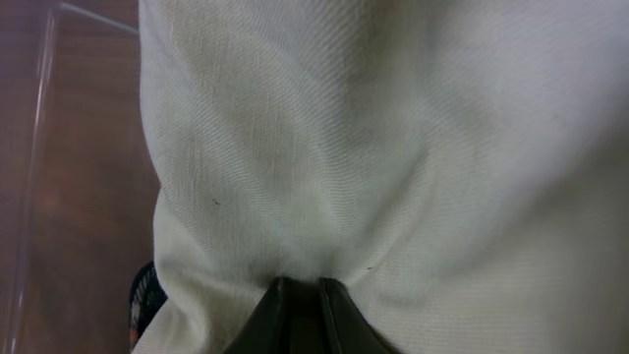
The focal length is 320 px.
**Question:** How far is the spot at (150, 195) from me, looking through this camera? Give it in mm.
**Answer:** That's 219mm.

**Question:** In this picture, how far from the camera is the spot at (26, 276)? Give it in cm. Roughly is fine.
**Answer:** 27cm, roughly.

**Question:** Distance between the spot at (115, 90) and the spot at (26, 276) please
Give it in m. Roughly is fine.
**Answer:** They're about 0.18m apart.

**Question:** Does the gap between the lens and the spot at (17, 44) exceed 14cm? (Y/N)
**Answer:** Y.

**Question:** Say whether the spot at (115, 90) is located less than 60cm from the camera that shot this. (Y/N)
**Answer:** Y.

